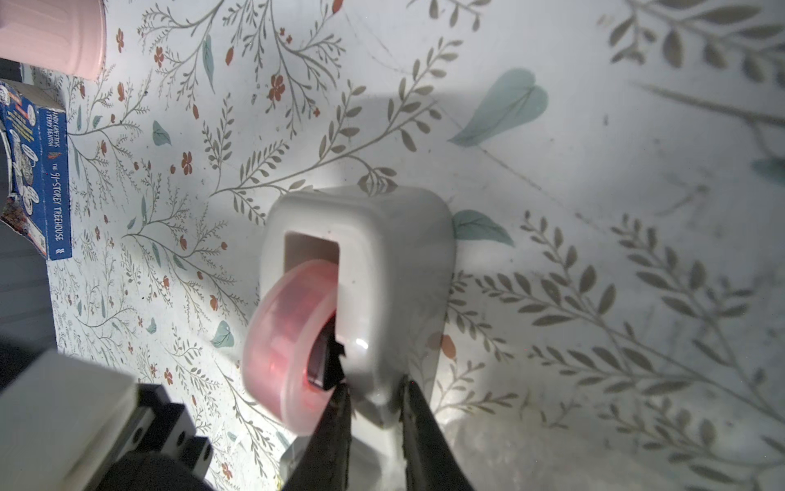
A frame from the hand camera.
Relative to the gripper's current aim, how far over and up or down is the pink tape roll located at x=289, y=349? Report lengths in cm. left by 2.6, up by 2.7
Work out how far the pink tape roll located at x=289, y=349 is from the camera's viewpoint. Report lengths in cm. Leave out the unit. 7.9
